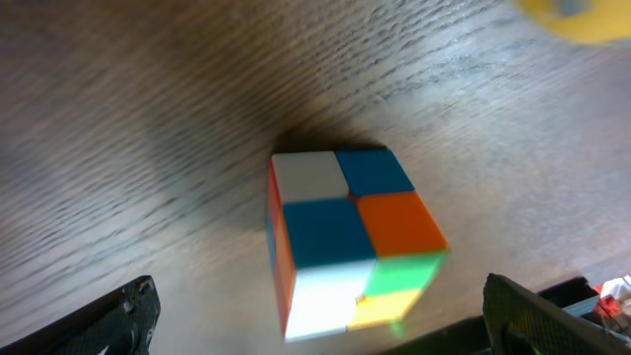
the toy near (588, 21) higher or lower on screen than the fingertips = higher
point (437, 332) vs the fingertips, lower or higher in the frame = lower
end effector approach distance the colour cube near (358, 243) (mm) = 6
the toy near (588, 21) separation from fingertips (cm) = 9.1
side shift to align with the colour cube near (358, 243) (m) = 0.014 to the right
